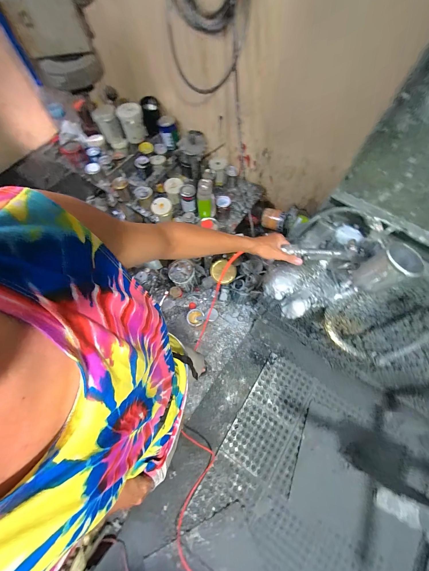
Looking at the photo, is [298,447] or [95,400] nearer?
[95,400]

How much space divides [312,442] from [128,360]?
1.423 metres

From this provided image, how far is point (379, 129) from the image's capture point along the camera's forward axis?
390mm

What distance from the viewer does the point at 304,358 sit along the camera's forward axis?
4.492 feet

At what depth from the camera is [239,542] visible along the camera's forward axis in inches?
41.20

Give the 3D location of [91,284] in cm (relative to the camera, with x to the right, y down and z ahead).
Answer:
(-12.4, -0.1, 21.8)

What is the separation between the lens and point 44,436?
171 millimetres

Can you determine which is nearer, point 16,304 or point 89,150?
point 16,304

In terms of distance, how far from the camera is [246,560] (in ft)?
3.380

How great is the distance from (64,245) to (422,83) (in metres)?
0.534

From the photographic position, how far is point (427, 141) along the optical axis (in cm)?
37.6

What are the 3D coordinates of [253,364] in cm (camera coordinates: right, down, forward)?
(25.4, 50.7, 138.4)

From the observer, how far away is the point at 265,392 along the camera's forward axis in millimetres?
1310

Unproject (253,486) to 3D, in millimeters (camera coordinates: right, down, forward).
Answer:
(207, 1064, 1138)

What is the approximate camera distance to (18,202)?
0.169m

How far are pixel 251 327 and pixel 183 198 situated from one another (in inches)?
36.11

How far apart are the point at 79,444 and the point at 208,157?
132.3 cm

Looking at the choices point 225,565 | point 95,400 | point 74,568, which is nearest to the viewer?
point 95,400

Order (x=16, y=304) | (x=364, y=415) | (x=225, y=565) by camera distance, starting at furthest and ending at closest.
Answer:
(x=364, y=415)
(x=225, y=565)
(x=16, y=304)

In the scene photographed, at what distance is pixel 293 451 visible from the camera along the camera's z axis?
3.926 feet

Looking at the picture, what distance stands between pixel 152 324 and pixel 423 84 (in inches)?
21.76

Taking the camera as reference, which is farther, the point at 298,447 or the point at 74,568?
the point at 298,447

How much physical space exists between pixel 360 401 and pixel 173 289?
1317mm
